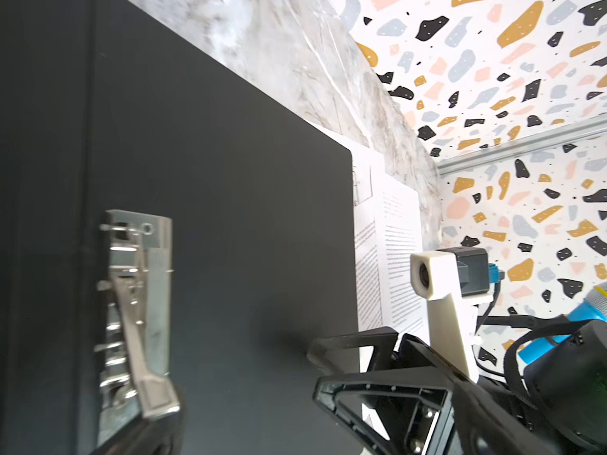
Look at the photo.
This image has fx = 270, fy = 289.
Query: how far left-right is the files near x=398, y=247 relative to the hand
(in inches) Answer in a sentence.
Result: Measured left/right from the fingertips, the files near x=398, y=247 sit 5.0 inches right.
Query: How much farther forward along the tool axis is the files near x=398, y=247 than the fingertips (inches)? Answer in a sentence.
Result: To be level with the files near x=398, y=247, the gripper must still advance 12.3 inches.
